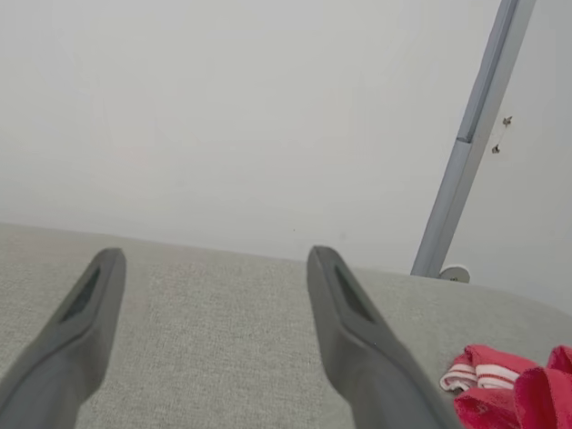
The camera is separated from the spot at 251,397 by 279mm.
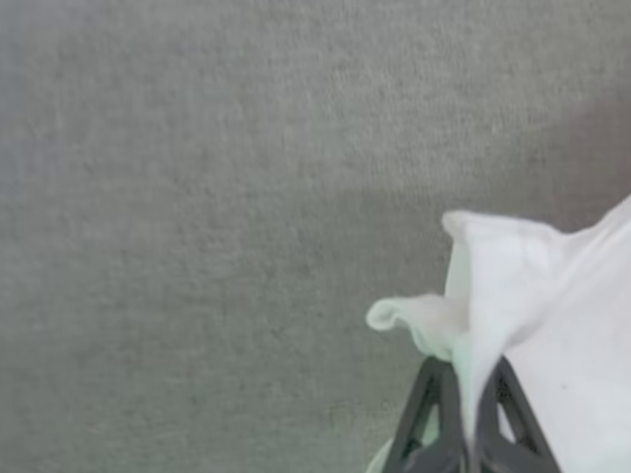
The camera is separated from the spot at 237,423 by 163mm.
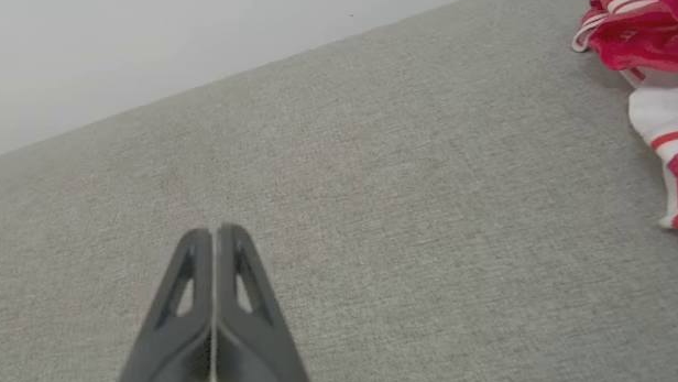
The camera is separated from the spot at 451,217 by 247mm.
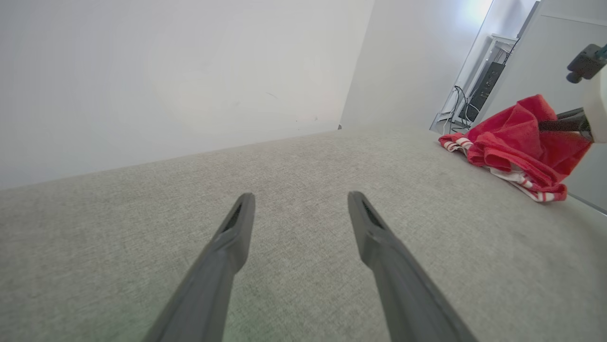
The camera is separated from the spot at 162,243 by 150mm.
